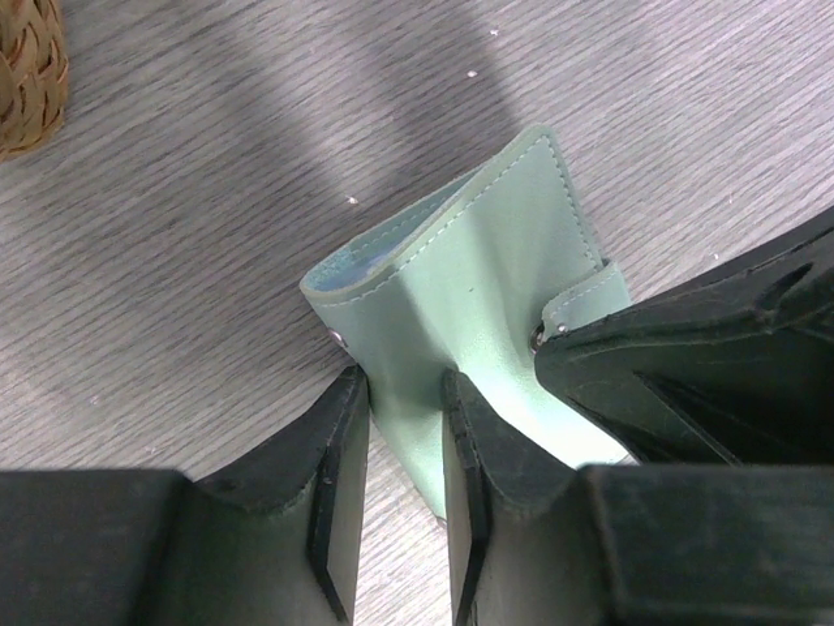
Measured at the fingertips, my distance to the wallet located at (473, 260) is 39mm.
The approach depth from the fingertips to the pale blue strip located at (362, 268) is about 18mm.
